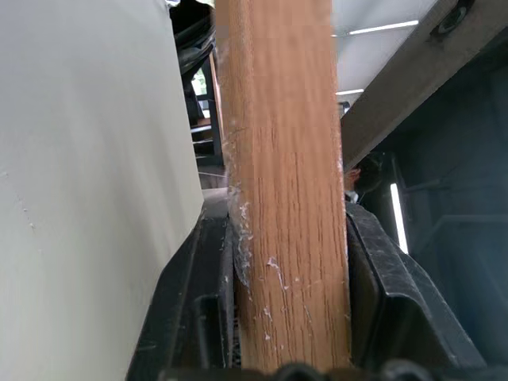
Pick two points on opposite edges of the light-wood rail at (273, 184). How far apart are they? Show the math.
True size ~ 2.5 cm
Opposite edges: (229, 187), (342, 180)
Size in the image = sqrt((342 - 229)**2 + (187 - 180)**2) = 113 px
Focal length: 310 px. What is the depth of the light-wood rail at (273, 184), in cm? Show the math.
Distance from the camera = focal length * true size / size in the image = 310 * 2.5 / 113 = 6.9 cm
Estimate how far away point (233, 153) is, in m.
0.069
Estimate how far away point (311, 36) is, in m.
0.065
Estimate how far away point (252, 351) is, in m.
0.070
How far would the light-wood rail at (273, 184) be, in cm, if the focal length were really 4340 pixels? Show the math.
Distance from the camera = focal length * true size / size in the image = 4340 * 2.5 / 113 = 96.0 cm
